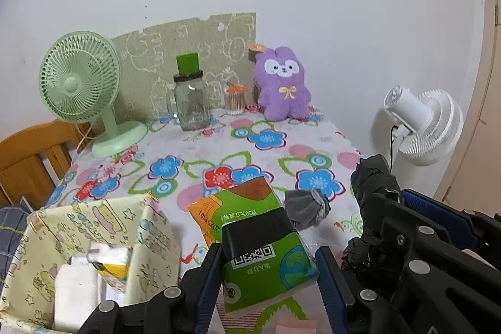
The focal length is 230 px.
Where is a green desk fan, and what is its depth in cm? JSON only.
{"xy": [83, 86], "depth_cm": 31.8}
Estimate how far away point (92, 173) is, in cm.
41.8
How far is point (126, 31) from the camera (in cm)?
43.1
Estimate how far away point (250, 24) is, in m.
0.51
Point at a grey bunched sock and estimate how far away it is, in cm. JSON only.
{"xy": [307, 208], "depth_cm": 28.4}
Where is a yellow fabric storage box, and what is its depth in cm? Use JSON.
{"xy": [154, 247], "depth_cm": 18.7}
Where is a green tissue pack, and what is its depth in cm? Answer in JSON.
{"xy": [262, 243], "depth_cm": 11.6}
